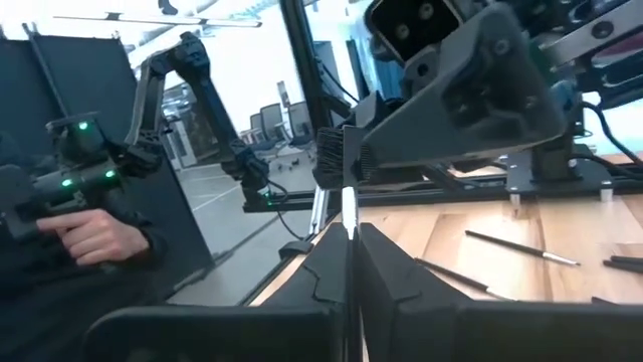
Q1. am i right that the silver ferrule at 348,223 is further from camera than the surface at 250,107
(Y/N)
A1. N

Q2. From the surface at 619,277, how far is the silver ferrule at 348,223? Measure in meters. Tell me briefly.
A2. The distance is about 0.348 m.

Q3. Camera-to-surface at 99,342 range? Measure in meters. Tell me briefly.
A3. I'd estimate 0.035 m.

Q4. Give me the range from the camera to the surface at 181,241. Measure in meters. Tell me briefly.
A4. It's roughly 2.332 m from the lens.

